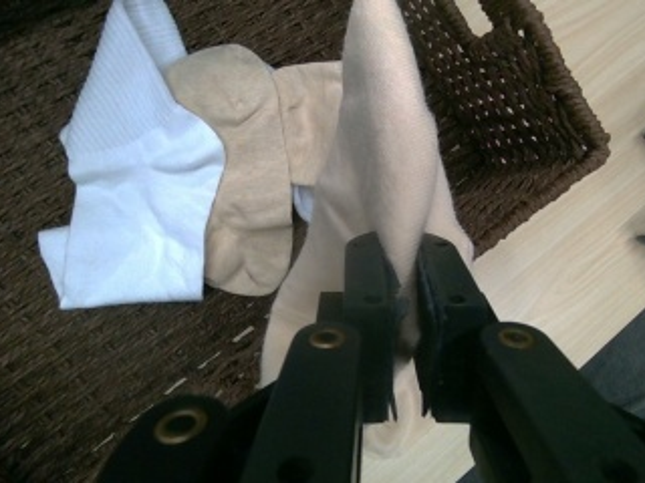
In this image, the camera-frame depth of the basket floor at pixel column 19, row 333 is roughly 273mm.
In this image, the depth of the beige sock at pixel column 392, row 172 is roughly 98mm.
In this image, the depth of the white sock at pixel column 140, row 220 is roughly 275mm.
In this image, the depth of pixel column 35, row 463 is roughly 275mm.
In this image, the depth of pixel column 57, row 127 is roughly 276mm.
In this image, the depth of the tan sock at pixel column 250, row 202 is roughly 276mm.
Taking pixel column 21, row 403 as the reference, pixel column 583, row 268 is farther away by 95mm.
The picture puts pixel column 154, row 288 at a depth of 272mm.
